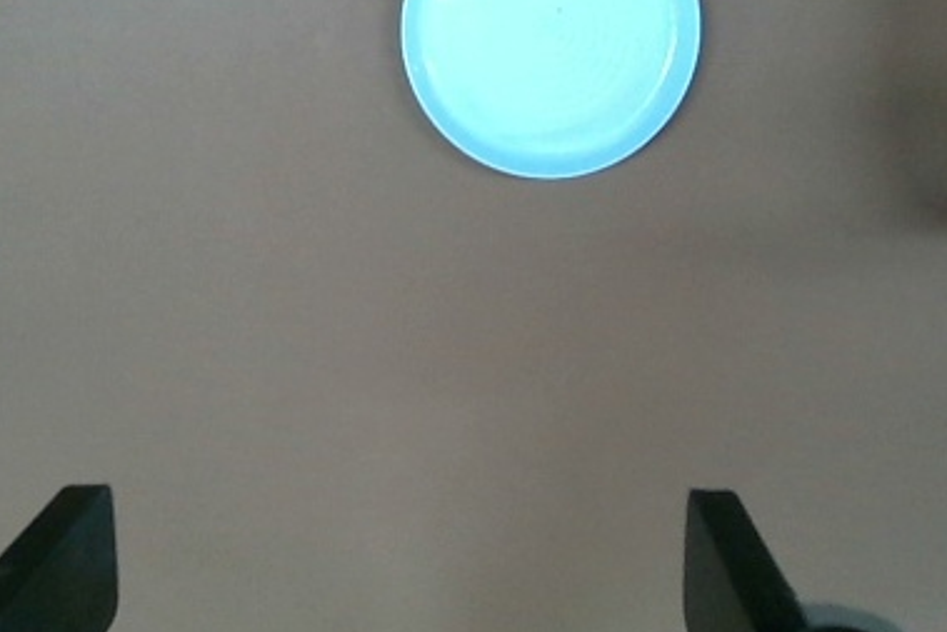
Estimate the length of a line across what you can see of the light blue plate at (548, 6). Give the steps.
Physical size: about 18.4 cm
Edge pixels: (403, 28), (698, 28)
Size in the image = 698 - 403 = 295 px
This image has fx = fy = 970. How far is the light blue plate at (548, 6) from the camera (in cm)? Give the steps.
Distance = focal length * physical size / size in the image = 970 * 18.4 / 295 = 60.5 cm
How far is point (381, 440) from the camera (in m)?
0.680
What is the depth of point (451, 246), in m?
0.651
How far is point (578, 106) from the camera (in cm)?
62.1
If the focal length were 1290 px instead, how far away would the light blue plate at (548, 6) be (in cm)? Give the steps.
Distance = focal length * physical size / size in the image = 1290 * 18.4 / 295 = 80.5 cm
